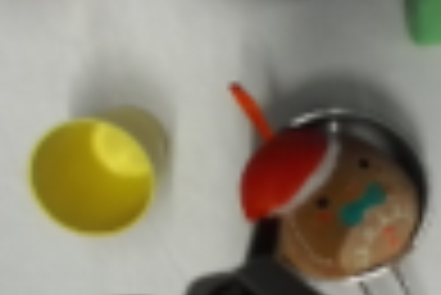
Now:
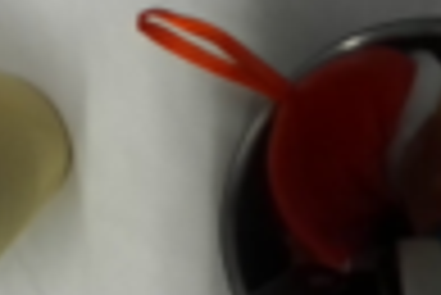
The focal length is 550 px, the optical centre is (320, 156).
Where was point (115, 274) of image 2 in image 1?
[186, 209]
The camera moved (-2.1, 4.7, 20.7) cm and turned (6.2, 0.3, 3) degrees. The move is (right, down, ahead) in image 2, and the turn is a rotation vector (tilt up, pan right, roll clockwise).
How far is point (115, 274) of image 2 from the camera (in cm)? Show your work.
Same point in image 1: (186, 209)
Lens distortion: small
Without the rotation = (186, 209) rotated by (-6.2, -0.3, -3) degrees = (185, 277)
Shift in x = 185 - 115 = 70 px
Pixels from centre = 185 - 320 = -135 px
Depth = (focal length × move right - pixels from centre × move ahead) / shift = (550 × (-2.1) - (-135) × 20.7) / 70 = (-1155 - (-2794.5)) / 70 = 1639.5 / 70 = 23.4 cm
